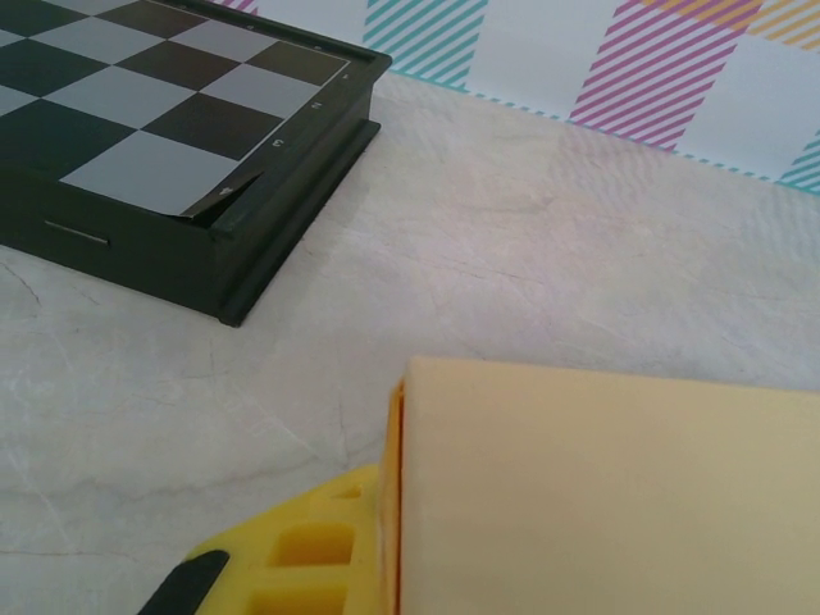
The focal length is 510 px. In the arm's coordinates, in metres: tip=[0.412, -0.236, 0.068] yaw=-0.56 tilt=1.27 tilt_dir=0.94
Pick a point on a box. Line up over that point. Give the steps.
Box: pixel (615, 488)
Going straight down, the gripper lands at: (359, 591)
Gap right in the picture ≈ 0.018 m
Gap up in the picture ≈ -0.014 m, ignoring height (the point only appears above the landing spot because of the viewpoint)
Picture right, in the arm's axes = (cos(yaw), sin(yaw)) = (cos(-0.56), sin(-0.56)) = (0.847, -0.531)
Picture up, in the arm's axes = (-sin(yaw), cos(yaw)) = (0.531, 0.847)
Move = gap right × picture right + gap up × picture up = 0.018 × (0.847, -0.531) + (-0.014) × (0.531, 0.847) = (0.008, -0.021) m
Goal = tip + move = (0.412, -0.236) + (0.008, -0.021) = (0.420, -0.257) m
Length of the move = √(0.008² + (-0.021)²) = 0.022 m
Already lined up (within 0.02 m)? 0.022 ≥ 0.02, so no
